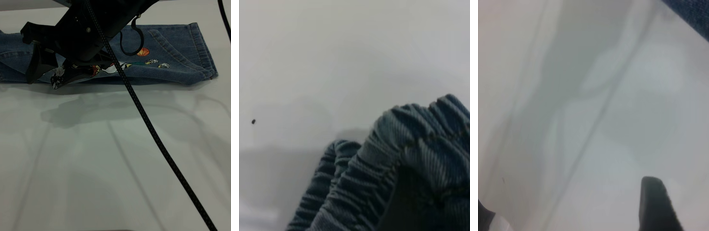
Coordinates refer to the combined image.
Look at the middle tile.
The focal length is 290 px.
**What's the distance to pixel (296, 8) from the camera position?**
0.205 metres

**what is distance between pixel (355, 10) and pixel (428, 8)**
0.064 metres

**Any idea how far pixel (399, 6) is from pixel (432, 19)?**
0.028 metres

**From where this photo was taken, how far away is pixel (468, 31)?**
0.241 metres

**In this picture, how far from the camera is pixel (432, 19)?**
0.236 metres

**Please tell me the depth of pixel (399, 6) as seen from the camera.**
0.232 metres

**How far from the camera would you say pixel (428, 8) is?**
0.240 metres

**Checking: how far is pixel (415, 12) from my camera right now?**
0.234 metres

